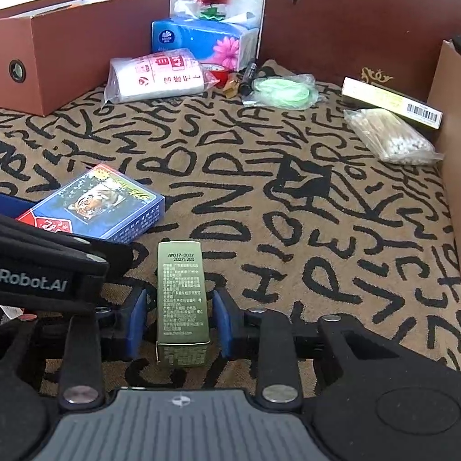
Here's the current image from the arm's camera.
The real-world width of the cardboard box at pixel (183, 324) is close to 2.0 cm.
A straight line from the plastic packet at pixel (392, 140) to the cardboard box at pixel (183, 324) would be 26.8 cm long.
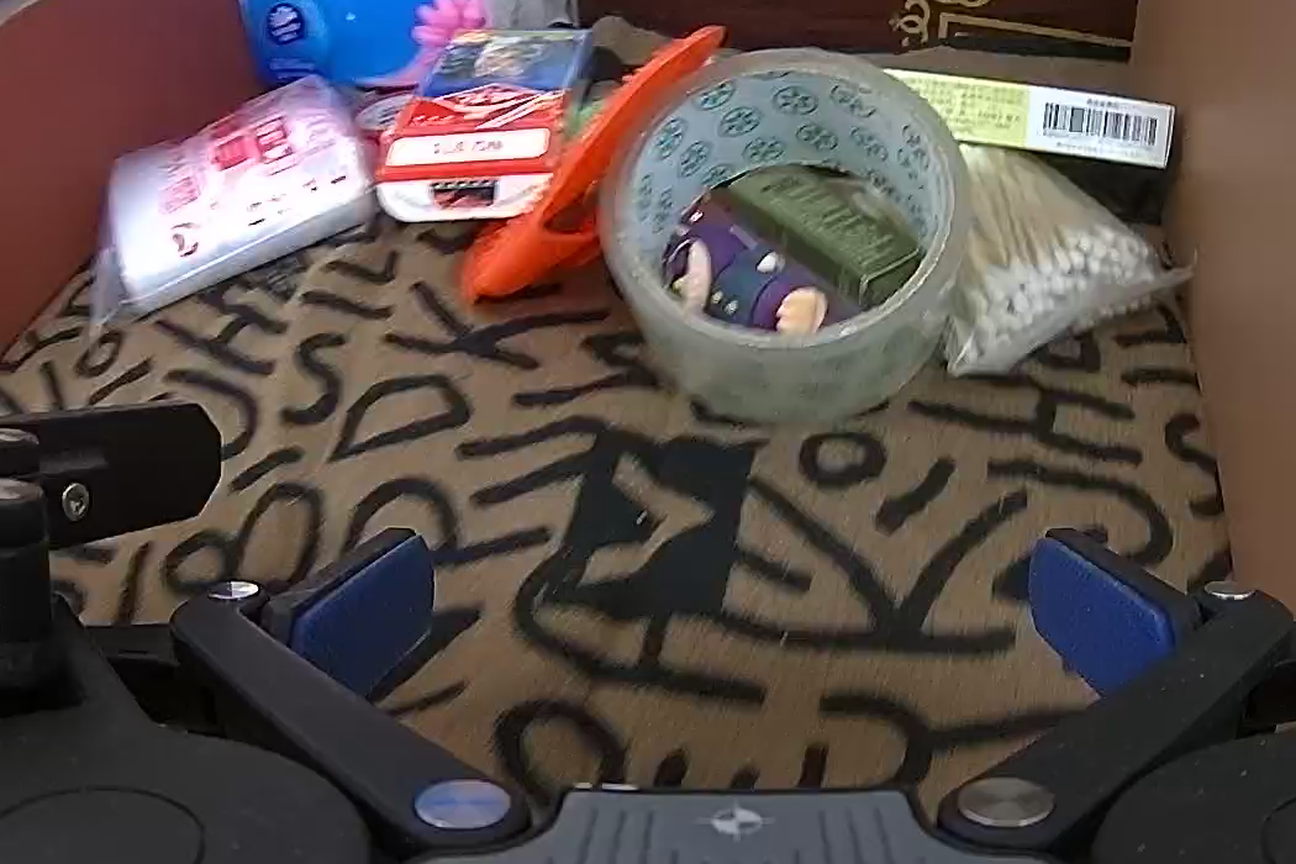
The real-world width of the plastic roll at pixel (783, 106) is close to 8.9 cm.
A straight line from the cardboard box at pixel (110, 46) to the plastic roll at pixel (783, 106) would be 27.1 cm long.
